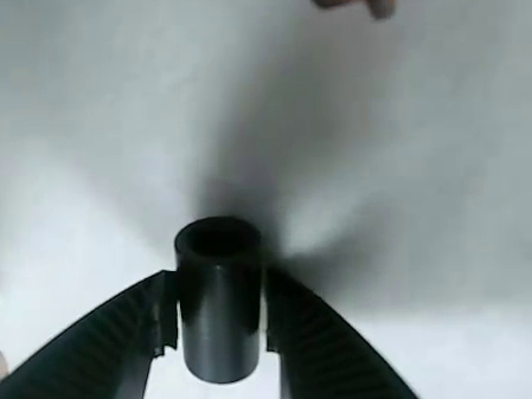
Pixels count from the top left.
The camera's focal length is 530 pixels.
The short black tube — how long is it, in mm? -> ~42mm
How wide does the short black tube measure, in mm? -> ~20mm
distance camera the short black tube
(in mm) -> ~121mm
